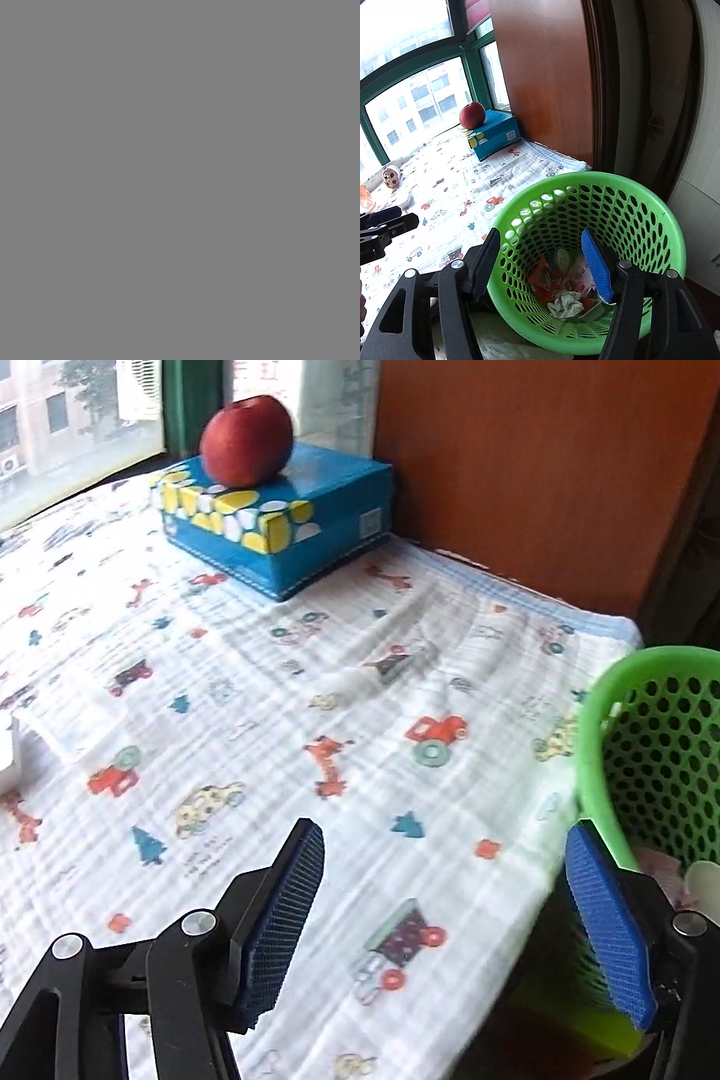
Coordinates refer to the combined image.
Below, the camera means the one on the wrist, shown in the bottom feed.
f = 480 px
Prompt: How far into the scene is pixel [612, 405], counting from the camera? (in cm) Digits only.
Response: 26.9

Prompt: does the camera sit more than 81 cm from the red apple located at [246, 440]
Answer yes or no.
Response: No

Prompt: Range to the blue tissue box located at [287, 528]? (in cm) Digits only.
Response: 35.9

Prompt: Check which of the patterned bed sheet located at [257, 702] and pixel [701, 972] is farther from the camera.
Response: patterned bed sheet located at [257, 702]

